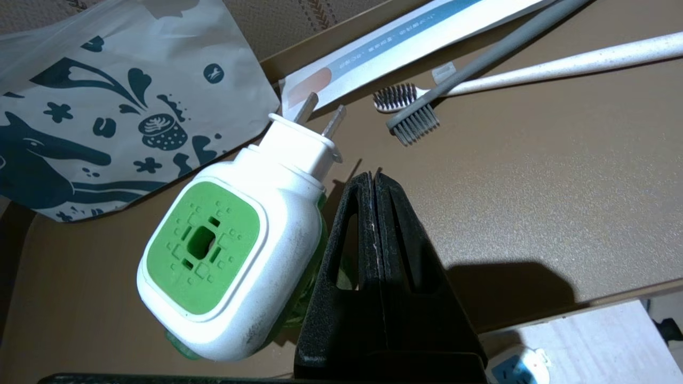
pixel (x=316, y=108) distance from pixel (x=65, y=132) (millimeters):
143
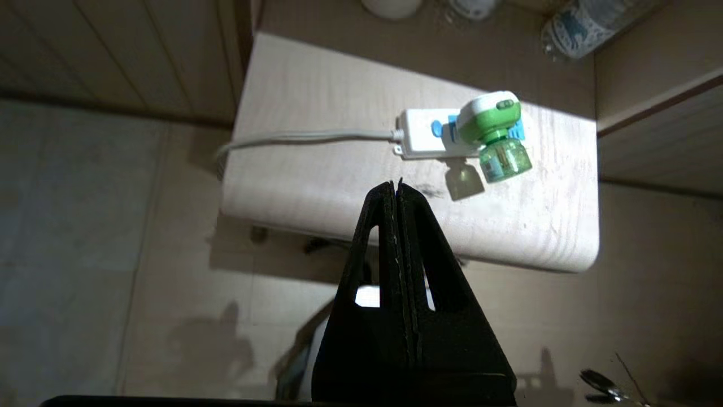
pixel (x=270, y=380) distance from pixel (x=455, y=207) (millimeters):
857
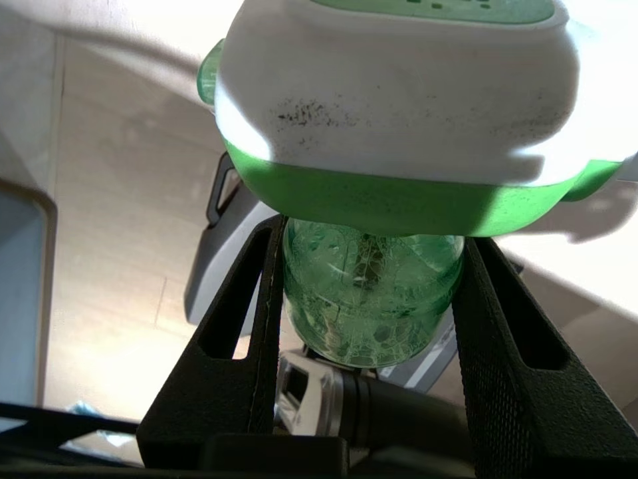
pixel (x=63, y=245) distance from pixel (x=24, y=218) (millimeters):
102
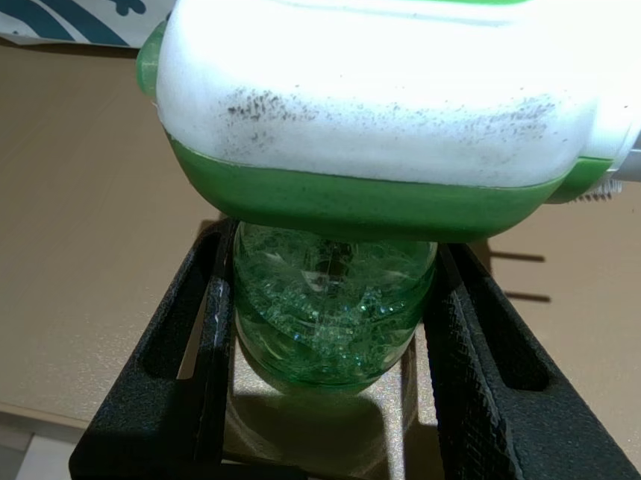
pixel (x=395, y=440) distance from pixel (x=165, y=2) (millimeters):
167
